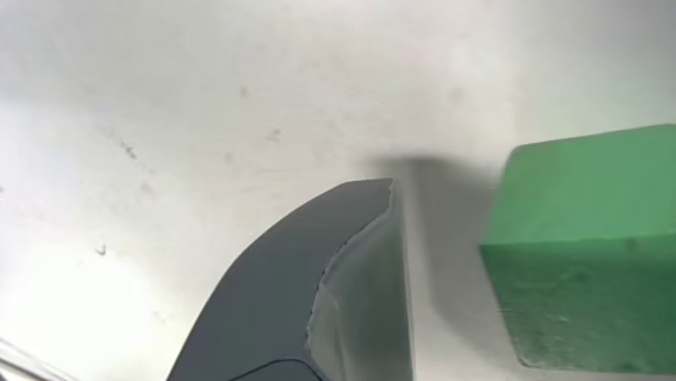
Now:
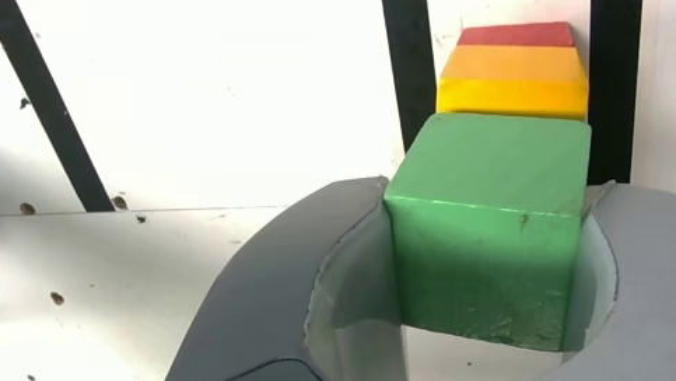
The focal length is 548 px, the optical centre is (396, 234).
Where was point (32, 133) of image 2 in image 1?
out of view
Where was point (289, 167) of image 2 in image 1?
out of view
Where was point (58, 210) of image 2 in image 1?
out of view
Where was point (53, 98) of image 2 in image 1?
out of view
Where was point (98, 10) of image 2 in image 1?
out of view
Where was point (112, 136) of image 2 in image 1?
out of view
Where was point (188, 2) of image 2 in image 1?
out of view
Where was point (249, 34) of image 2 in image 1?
out of view
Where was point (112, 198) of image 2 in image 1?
out of view
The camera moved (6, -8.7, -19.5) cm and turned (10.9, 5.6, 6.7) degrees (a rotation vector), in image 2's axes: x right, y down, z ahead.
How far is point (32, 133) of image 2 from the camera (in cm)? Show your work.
In image 1: out of view, so can't triangulate
Depth by eye ≈ 28.6 cm
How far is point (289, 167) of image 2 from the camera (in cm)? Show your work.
In image 1: out of view, so can't triangulate
Depth by eye ≈ 26.6 cm
